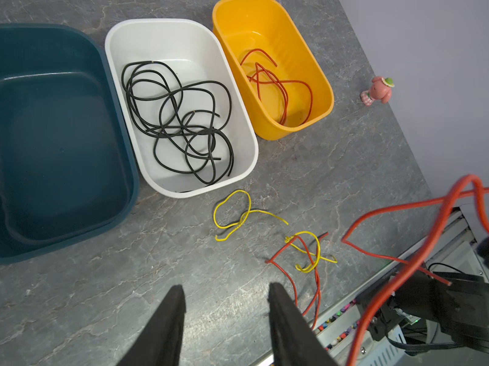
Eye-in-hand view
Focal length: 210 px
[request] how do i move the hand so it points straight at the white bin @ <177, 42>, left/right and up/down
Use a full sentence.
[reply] For a straight-on approach to the white bin @ <177, 42>, shift the end effector 6.9 cm to the left and 12.5 cm up.
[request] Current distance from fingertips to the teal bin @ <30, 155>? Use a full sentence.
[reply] Measured from the fingertips, the teal bin @ <30, 155> is 30.8 cm away.
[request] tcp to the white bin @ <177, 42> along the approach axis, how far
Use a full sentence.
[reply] The remaining forward travel before the fingers are even with the white bin @ <177, 42> is 33.2 cm.
